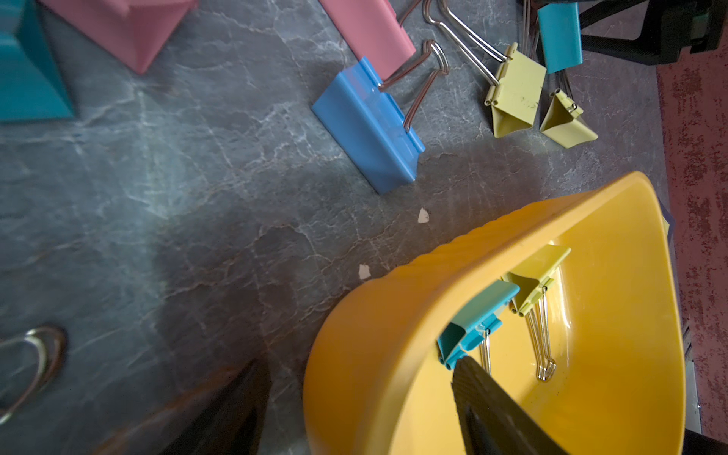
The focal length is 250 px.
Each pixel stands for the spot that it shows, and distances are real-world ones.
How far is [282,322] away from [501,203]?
0.168 meters

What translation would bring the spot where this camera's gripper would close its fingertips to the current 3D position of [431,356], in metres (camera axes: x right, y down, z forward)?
(0.038, 0.016, 0.044)

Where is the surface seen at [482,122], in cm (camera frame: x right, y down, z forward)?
(8.7, -6.9, 18.3)

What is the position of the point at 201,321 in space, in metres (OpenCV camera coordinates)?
(-0.056, 0.032, 0.090)

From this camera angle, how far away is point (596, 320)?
0.645ft

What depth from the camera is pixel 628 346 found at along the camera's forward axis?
0.182m

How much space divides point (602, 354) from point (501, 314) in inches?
3.86

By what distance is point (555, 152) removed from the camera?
238 mm

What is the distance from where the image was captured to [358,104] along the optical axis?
101 mm

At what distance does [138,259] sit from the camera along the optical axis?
82 millimetres

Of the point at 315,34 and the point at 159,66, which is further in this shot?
the point at 315,34

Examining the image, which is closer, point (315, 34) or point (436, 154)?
point (315, 34)

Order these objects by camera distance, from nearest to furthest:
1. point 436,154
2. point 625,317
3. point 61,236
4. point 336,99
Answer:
point 61,236 → point 336,99 → point 436,154 → point 625,317

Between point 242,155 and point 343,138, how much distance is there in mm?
43

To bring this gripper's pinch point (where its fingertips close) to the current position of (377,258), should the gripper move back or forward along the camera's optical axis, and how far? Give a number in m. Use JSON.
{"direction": "forward", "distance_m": 0.034}

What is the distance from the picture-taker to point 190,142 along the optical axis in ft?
0.299

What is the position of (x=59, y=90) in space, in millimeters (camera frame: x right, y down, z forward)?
(-84, -35, 71)

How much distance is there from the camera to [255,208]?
10.1 centimetres

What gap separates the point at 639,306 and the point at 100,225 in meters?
0.291

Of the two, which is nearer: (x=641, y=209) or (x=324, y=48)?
(x=324, y=48)

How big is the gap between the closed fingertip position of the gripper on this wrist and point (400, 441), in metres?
0.062

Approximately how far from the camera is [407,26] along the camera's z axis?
0.489 ft

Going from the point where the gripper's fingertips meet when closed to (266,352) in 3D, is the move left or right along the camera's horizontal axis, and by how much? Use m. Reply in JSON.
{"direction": "left", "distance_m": 0.037}

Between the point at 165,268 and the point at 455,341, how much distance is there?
0.129 metres

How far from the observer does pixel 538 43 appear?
0.231 metres

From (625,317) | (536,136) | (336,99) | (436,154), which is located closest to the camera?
(336,99)

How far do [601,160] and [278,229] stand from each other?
376 mm
